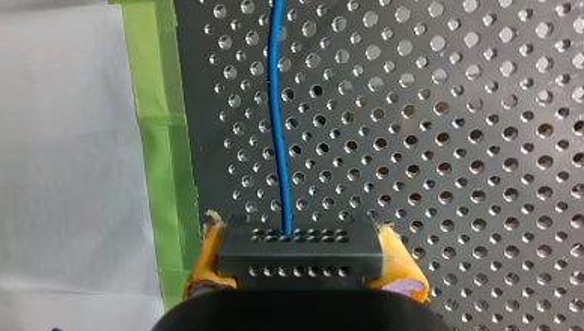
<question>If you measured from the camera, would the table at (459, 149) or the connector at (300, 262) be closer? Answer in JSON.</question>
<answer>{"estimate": "connector"}</answer>
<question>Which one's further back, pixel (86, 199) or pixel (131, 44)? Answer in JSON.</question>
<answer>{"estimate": "pixel (86, 199)"}</answer>
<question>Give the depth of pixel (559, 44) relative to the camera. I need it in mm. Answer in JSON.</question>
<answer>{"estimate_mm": 277}</answer>
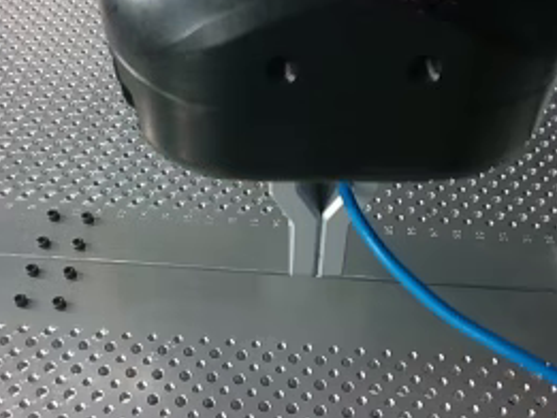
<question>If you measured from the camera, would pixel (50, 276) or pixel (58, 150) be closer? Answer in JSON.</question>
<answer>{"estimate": "pixel (50, 276)"}</answer>
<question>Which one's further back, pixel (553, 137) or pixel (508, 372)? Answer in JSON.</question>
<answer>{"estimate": "pixel (553, 137)"}</answer>
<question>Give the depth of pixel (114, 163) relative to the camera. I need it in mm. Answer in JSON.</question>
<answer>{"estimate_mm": 621}</answer>
